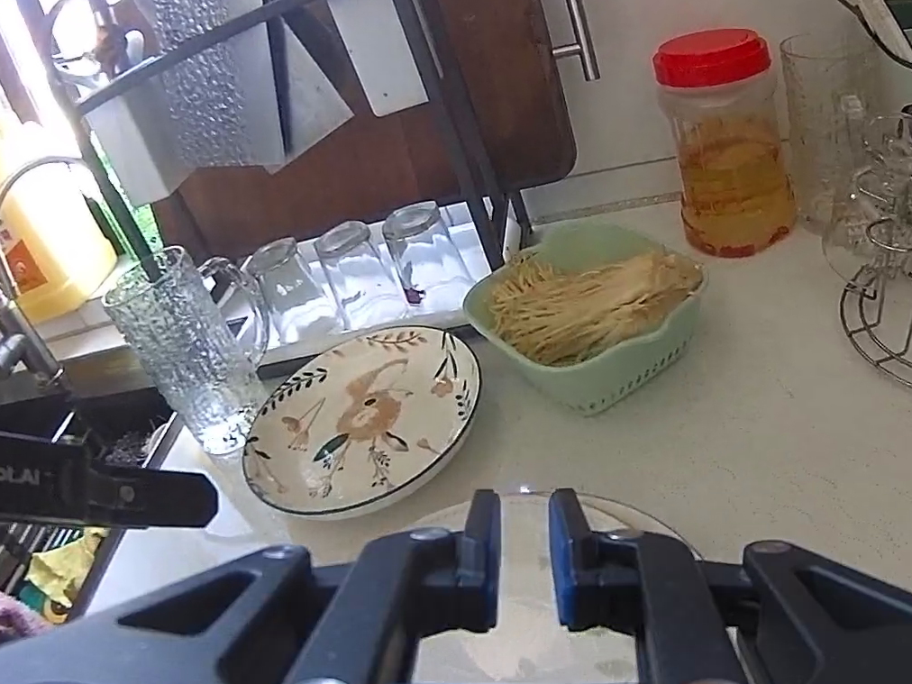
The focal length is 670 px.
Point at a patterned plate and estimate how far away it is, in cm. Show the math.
Location: (369, 419)
Edges: (254, 490), (476, 357)
Apparent size = √((476 - 254)² + (490 - 357)²) = 259 px
Actual size ≈ 18.1 cm
Depth = focal length × actual size / apparent size = 670 × 18.1 / 259 = 46.8 cm
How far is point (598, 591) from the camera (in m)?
0.092
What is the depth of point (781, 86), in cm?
47.8
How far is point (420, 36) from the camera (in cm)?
38.6
